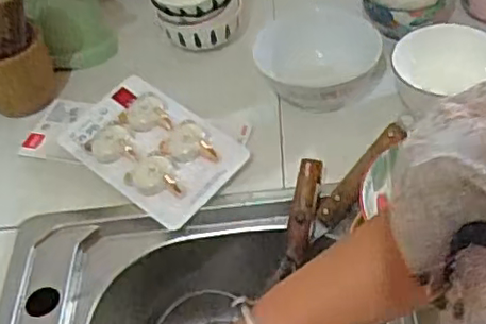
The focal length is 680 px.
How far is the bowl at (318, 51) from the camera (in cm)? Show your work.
Opposite edges: (252, 57), (384, 57)
Real span ≈ 15.5 cm
Span in pixels = 384 − 252 = 132 px
Distance = focal length × real span ÷ span in pixels = 680 × 15.5 ÷ 132 = 79.8 cm
